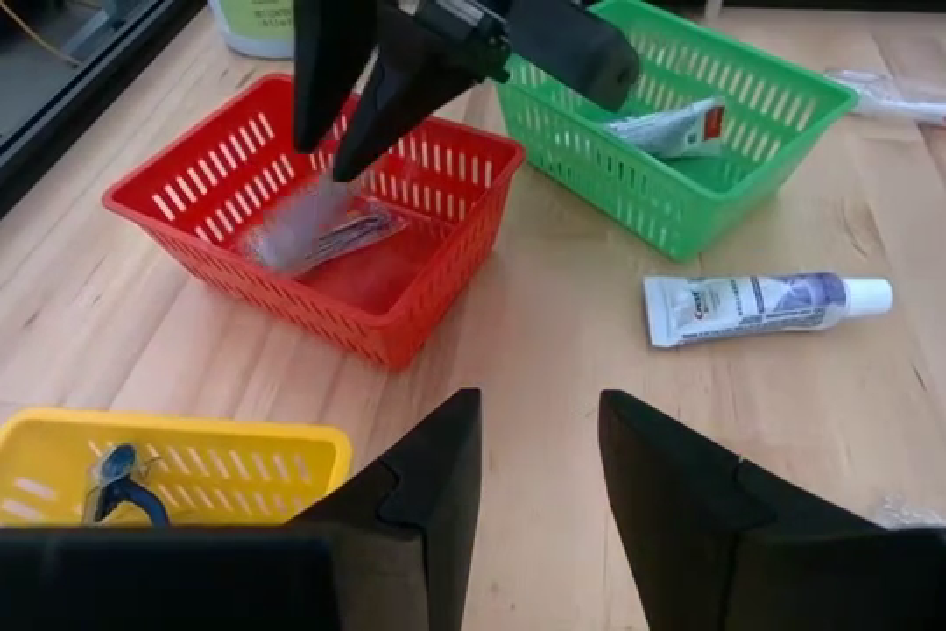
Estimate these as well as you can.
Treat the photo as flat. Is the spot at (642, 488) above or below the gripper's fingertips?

In the photo, the spot at (642, 488) is below the gripper's fingertips.

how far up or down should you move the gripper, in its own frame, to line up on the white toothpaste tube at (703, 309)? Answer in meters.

In the tool frame, the vertical correction needed to align with the white toothpaste tube at (703, 309) is 0.026 m down.

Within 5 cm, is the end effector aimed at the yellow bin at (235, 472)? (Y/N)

N.

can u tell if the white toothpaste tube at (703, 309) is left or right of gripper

The side of the gripper that the white toothpaste tube at (703, 309) is on is the right.

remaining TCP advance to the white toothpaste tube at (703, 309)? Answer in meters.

In the pointing direction, the distance still to close between the jaws and the white toothpaste tube at (703, 309) is 0.142 m.

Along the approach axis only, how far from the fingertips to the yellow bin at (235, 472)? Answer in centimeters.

Measured along the approach axis, the fingertips are short of the yellow bin at (235, 472) by 6.0 cm.

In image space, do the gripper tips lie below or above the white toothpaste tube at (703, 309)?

The gripper tips appear below the white toothpaste tube at (703, 309) in the image.

